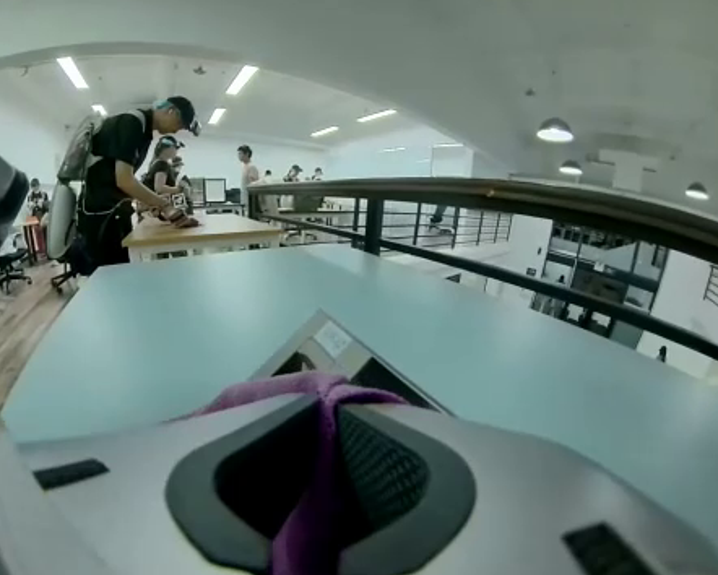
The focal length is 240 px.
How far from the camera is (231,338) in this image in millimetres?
289

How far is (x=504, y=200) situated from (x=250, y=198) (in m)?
1.80

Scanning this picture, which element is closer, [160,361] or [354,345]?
[354,345]

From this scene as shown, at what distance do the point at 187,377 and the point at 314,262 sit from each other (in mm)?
490

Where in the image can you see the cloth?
(309, 546)

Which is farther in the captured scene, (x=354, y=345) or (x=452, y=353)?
(x=452, y=353)

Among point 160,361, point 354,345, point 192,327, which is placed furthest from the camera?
point 192,327

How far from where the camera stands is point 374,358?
0.430 feet

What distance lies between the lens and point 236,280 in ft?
1.57

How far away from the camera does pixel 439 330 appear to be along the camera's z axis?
376 mm

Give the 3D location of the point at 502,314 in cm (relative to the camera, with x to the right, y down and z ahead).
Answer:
(28.0, 5.4, 45.1)

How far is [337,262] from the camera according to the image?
0.69m

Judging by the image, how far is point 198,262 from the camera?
562 mm

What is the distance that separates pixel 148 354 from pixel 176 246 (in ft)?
3.15

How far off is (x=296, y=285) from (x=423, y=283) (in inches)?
11.72

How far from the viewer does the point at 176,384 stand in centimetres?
19.4

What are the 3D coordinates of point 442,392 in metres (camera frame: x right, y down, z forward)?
(0.090, 0.111, 0.249)

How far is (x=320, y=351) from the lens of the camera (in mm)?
146
